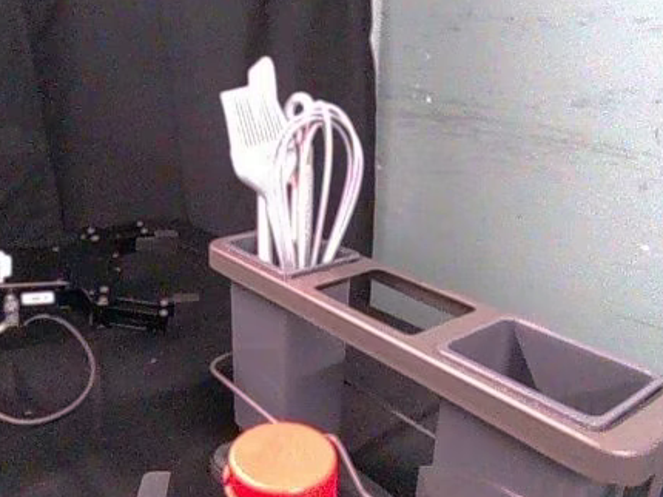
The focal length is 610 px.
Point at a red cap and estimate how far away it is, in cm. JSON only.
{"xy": [279, 473], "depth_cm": 15.4}
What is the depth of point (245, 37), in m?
0.886
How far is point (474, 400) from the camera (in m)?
0.213
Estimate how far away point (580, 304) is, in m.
0.776
